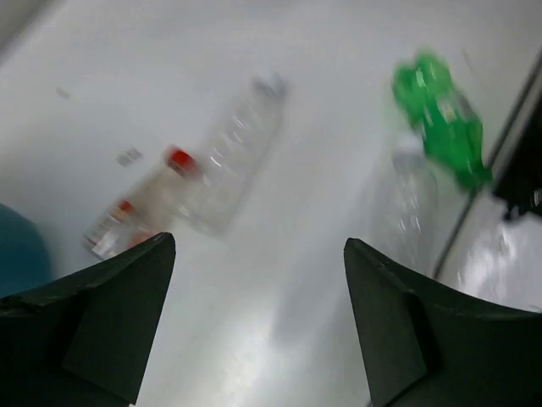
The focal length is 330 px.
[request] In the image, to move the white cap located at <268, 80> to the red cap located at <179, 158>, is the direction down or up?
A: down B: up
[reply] A
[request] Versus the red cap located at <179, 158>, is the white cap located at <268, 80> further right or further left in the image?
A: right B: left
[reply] A
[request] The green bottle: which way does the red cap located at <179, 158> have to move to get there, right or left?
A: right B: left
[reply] A
